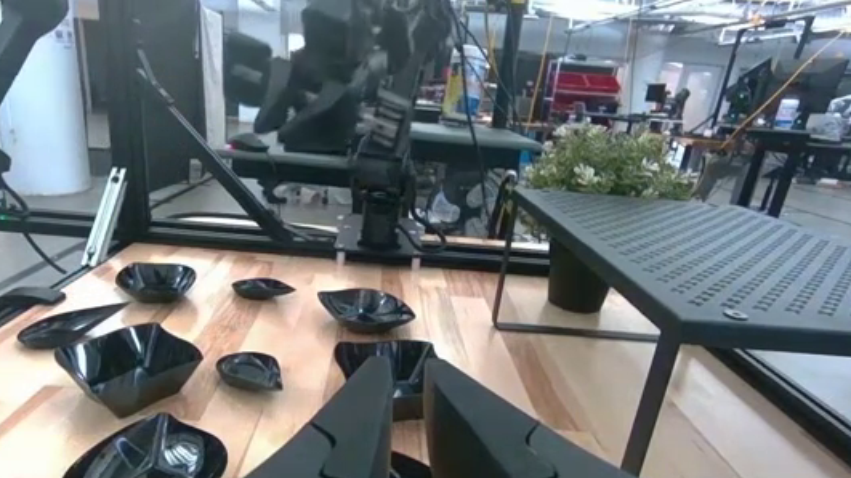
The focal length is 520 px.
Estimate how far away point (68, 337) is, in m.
0.458
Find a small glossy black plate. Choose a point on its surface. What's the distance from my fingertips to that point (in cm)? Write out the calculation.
Where the fingertips would meet: pixel (408, 379), depth ≈ 10.9 cm
Small glossy black plate: pixel (249, 369), depth ≈ 41.0 cm
Ahead = object depth − fingertip depth = 41.0 − 10.9 = 30.1 cm
Right of the fingertips ≈ -9.6 cm
Down from the fingertips ≈ 4.4 cm
Straight-line distance = √(ahead² + right² + down²) = √(30.1² + (-9.6)² + 4.4²) = 31.9 cm
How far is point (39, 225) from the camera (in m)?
0.735
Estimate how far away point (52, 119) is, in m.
2.893
